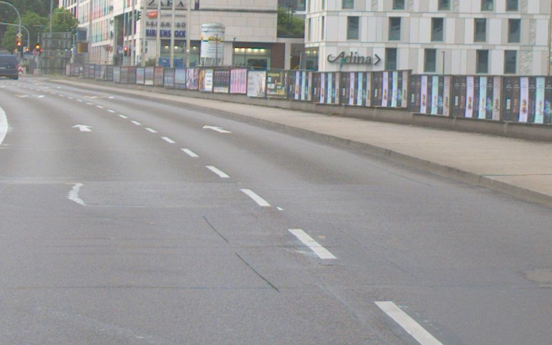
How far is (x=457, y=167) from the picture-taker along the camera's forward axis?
3024cm

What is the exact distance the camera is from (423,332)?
39.7ft

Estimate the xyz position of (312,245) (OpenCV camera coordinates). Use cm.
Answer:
(30, 60, 1764)

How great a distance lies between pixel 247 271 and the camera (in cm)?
1539

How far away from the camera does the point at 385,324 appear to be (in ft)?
40.7

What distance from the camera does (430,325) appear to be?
12324 mm

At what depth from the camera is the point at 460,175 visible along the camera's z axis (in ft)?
95.5

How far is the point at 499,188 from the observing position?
26220 millimetres

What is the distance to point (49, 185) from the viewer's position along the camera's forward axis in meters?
25.0

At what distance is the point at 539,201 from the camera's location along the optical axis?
932 inches
